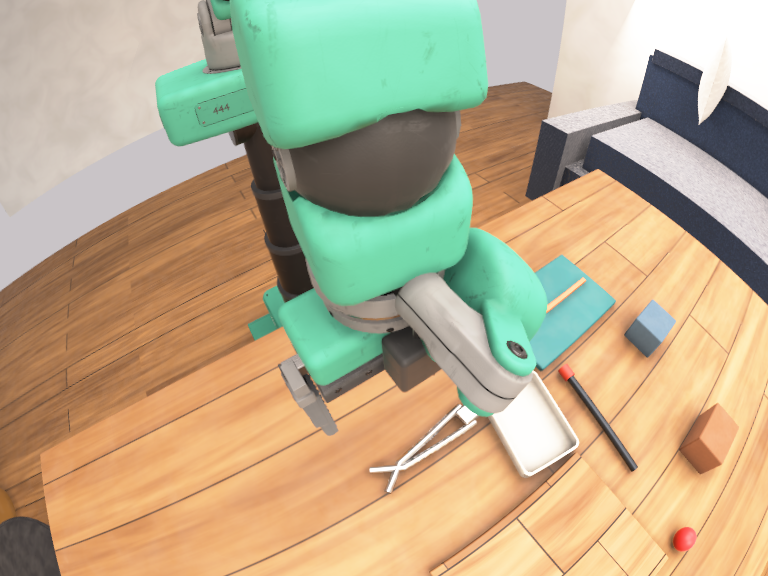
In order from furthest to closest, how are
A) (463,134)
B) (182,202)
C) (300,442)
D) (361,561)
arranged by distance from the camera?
(463,134) > (182,202) > (300,442) > (361,561)

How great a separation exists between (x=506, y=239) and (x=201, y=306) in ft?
4.811

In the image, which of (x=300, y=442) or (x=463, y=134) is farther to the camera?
(x=463, y=134)

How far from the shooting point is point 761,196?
3.745 ft

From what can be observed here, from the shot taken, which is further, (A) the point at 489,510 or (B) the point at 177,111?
(B) the point at 177,111

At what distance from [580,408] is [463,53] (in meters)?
0.500

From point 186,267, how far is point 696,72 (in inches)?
119.22

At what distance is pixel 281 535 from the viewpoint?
358 mm

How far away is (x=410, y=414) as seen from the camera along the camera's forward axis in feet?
1.515

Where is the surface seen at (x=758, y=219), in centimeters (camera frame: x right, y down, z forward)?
(172.7, -31.6, 100.7)

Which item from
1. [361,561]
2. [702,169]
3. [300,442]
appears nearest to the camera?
[361,561]

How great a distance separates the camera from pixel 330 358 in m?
0.175

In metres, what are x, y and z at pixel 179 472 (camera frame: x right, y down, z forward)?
(-0.285, 0.257, 0.404)

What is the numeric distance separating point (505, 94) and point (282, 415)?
12.651 feet

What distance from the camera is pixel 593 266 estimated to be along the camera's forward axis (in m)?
0.621

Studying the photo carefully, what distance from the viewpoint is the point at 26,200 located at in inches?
103.68

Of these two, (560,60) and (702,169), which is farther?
(560,60)

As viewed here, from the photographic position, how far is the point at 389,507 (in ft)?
1.253

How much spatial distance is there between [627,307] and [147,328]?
1.886 metres

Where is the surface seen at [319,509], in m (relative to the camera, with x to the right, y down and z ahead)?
(-0.079, 0.270, 0.381)

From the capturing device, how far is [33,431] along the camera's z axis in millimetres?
1109

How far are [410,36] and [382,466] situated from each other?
1.426ft

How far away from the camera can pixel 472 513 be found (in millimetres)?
370
